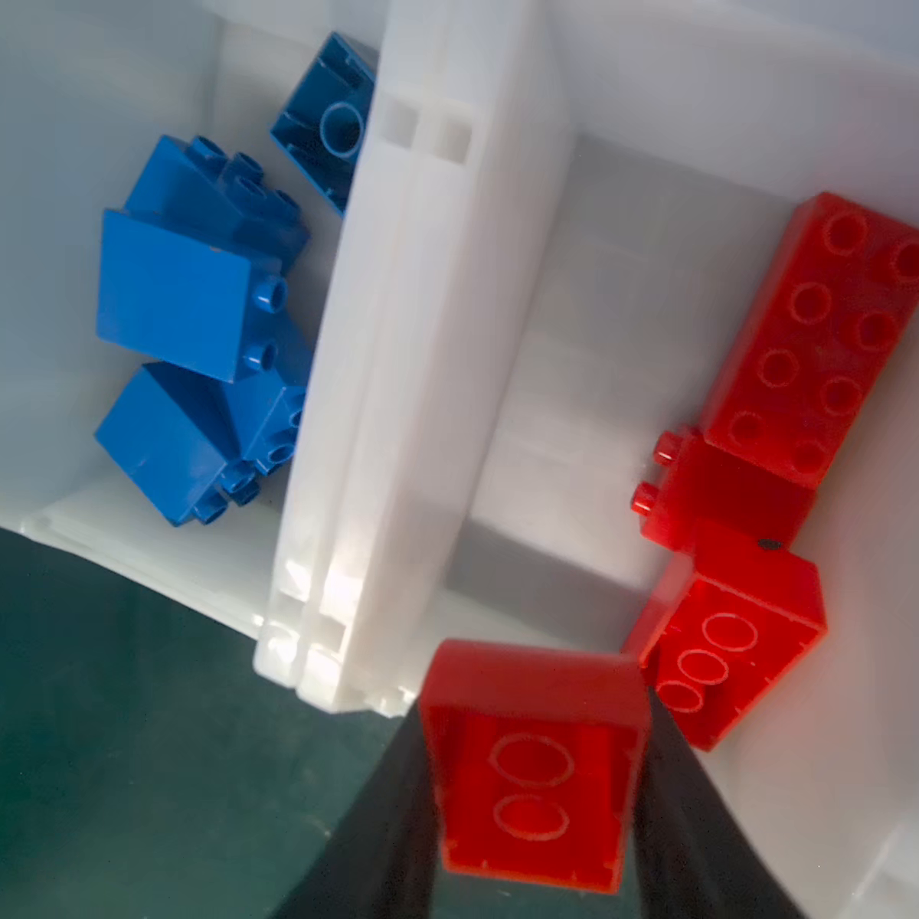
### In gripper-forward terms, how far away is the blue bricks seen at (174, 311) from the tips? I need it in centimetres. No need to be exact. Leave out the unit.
7

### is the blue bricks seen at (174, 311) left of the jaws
Yes.

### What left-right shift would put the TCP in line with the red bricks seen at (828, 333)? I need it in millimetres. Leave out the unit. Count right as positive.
+79

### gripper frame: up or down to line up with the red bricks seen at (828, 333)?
up

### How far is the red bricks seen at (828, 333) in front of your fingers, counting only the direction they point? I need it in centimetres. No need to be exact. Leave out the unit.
6

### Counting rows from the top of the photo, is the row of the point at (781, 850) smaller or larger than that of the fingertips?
Larger.

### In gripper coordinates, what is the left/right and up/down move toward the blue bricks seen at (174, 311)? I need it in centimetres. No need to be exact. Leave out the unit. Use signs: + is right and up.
[-9, +5]

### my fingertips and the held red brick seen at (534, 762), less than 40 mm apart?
Yes.

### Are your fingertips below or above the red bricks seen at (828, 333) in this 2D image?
Below.

